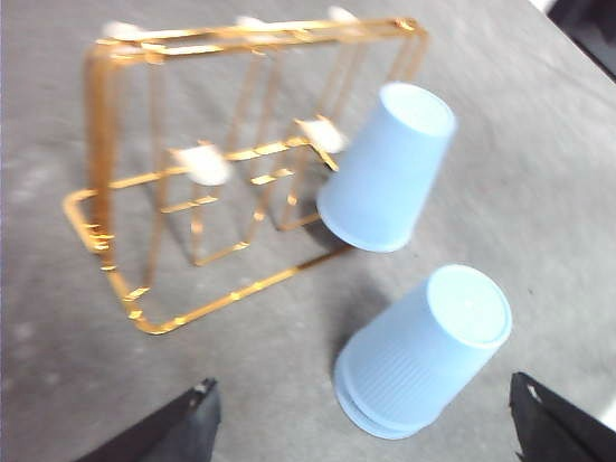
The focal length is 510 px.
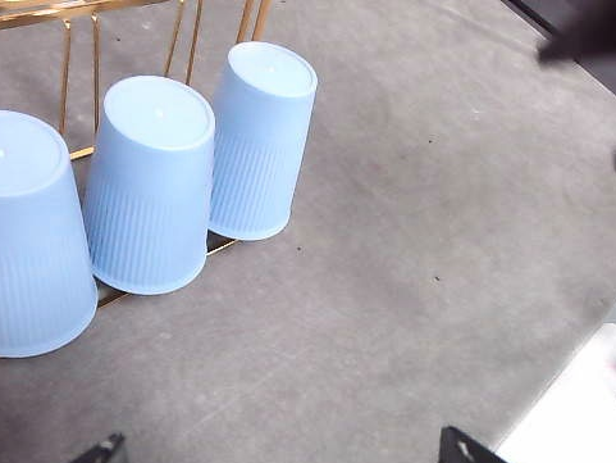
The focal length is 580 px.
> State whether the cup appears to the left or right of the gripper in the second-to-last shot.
Right
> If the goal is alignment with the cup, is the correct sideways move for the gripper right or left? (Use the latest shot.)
Left
